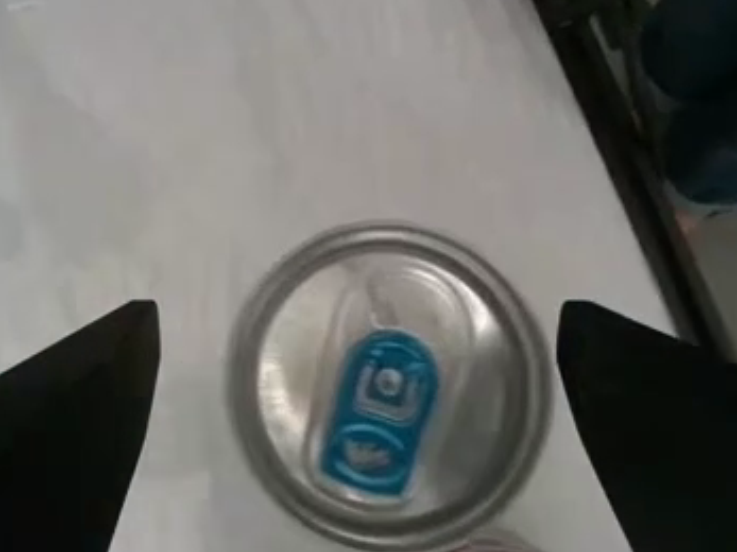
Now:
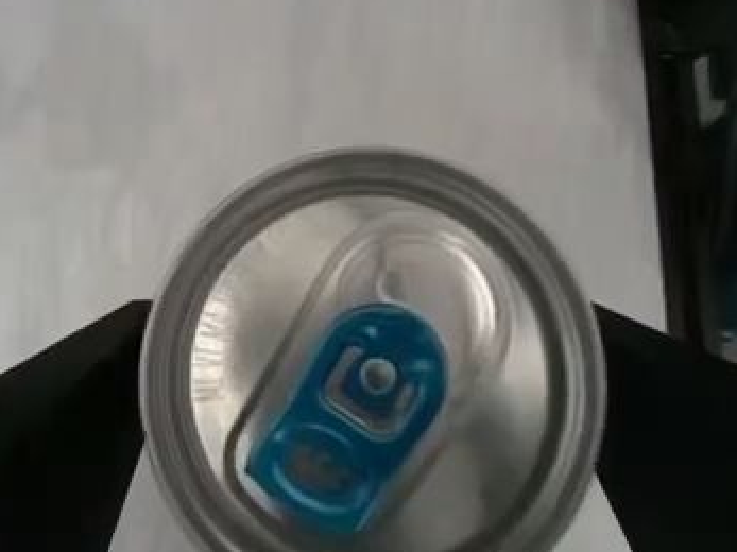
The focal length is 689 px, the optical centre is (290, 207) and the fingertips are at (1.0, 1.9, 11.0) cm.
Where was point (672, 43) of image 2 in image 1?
[566, 11]
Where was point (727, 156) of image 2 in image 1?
[640, 91]
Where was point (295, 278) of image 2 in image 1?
[313, 329]
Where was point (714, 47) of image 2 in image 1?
[599, 6]
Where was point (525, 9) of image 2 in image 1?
[435, 22]
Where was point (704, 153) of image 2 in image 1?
[622, 95]
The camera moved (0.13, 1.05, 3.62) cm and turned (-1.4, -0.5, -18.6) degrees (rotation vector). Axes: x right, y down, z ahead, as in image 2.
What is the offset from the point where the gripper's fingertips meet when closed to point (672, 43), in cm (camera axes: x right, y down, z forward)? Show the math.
In image 1: (566, 11)
Lens distortion: small
Corrected for the turn = (566, 11) rotated by (1.4, 0.5, 18.6) degrees = (626, 93)
Disparity in y = 93 - 43 = 50 px
Pixels from centre = 93 - 207 = -114 px
Depth = (focal length · move down - pixels from centre · move ahead) / disparity = (689 · 1.05 - (-114) · 3.62) / 50 = (723.45 - (-412.68)) / 50 = 1136.13 / 50 = 22.7 cm
Right of the camera ≈ 12.7 cm
Down from the camera ≈ -5.5 cm
From the fingertips = (right, down, depth) - fingertips = (12.7, -5.5, 22.7) - (1.0, 1.9, 11.0) = (11.7, -7.4, 11.7) cm
If I closed now, would that point be between the fingertips? no
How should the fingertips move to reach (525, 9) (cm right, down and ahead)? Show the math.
In image 1: (435, 22)
Lens distortion: small
Corrected for the turn = (435, 22) rotated by (1.4, 0.5, 18.6) degrees = (497, 61)
Disparity in y = 61 - 9 = 52 px
Pixels from centre = 61 - 207 = -146 px
Depth = (focal length · move down - pixels from centre · move ahead) / disparity = (689 · 1.05 - (-146) · 3.62) / 52 = (723.45 - (-528.52)) / 52 = 1251.97 / 52 = 24.1 cm
Right of the camera = (x - centre x) · depth / focal length = (525 - 290) · 24.1 / 689 = 8.2 cm
Down from the camera = (y - centre y) · depth / focal length = (9 - 207) · 24.1 / 689 = -6.9 cm
From the fingertips = (right, down, depth) - fingertips = (8.2, -6.9, 24.1) - (1.0, 1.9, 11.0) = (7.2, -8.8, 13.1) cm
If I closed now, would that point be between the fingertips? no
